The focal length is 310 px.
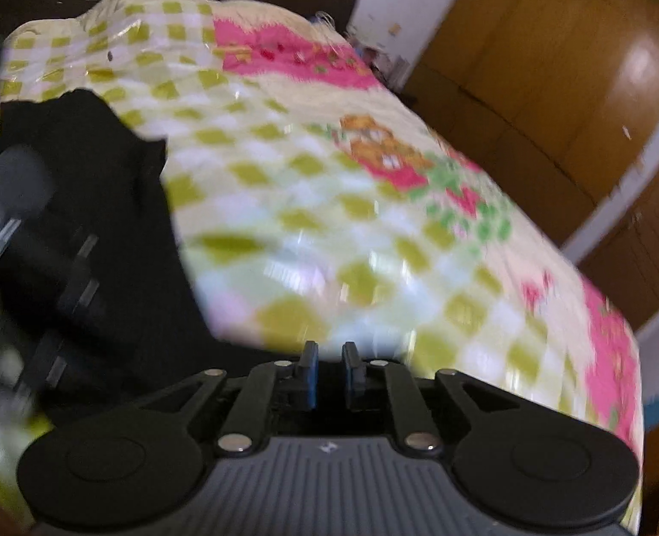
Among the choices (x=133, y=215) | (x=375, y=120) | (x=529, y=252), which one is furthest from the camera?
(x=375, y=120)

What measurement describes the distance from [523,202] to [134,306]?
2278mm

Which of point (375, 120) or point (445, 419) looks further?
point (375, 120)

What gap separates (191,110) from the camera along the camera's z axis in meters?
0.463

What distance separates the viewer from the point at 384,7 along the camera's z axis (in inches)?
60.91

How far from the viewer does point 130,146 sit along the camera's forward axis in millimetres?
312

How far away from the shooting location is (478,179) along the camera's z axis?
37.28 inches

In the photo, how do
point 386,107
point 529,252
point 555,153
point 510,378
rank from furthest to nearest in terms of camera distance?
1. point 555,153
2. point 386,107
3. point 529,252
4. point 510,378

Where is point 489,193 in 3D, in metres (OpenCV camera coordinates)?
(0.482, -0.229, 0.882)

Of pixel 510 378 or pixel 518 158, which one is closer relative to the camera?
pixel 510 378

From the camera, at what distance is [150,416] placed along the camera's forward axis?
0.197 feet

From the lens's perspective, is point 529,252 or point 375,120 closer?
point 529,252

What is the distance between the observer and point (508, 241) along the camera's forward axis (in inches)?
25.88

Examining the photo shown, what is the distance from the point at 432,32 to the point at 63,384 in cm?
282.1

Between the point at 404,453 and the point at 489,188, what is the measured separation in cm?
105.6

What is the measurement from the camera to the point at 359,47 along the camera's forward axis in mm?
1441

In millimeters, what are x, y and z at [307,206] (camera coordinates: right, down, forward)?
(-26, -76, 394)

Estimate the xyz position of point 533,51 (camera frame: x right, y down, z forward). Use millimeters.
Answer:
(1388, -1493, 1514)

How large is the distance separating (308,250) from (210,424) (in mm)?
277

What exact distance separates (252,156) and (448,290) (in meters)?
0.319

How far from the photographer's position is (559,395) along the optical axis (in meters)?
0.336

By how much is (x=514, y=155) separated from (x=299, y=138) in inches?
75.98

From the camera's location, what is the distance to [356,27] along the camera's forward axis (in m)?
1.402
